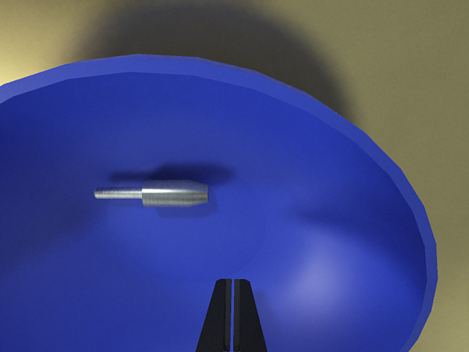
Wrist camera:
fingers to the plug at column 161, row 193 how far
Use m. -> 0.041
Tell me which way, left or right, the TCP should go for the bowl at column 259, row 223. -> right
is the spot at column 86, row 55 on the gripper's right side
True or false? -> false
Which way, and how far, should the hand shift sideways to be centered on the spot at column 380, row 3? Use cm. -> 4.4 right
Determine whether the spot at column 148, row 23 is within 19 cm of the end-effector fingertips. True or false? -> true
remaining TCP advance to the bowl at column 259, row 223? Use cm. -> 2.3
